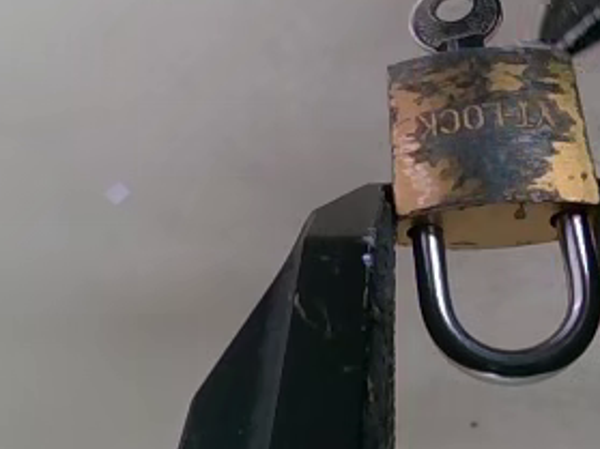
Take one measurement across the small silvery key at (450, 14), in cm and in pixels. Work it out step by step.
Actual span ≈ 1.2 cm
Edges: (410, 22), (501, 6)
Span in the image = √((501 − 410)² + (22 − 6)²) = 92 px
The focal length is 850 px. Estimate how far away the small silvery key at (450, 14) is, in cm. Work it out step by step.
Depth = focal length × actual span ÷ span in the image = 850 × 1.2 ÷ 92 = 11.1 cm
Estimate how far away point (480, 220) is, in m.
0.095
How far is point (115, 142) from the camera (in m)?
0.213
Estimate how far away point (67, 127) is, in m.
0.216
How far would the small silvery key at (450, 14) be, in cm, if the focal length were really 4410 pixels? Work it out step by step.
Depth = focal length × actual span ÷ span in the image = 4410 × 1.2 ÷ 92 = 57.5 cm
